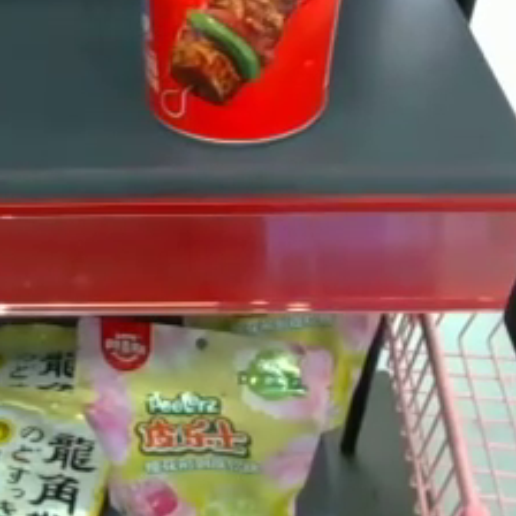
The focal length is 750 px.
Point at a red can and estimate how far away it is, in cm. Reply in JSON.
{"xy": [243, 21], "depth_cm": 22.4}
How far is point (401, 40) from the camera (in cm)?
30.6
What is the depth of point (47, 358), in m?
0.710
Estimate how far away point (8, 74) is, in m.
0.294
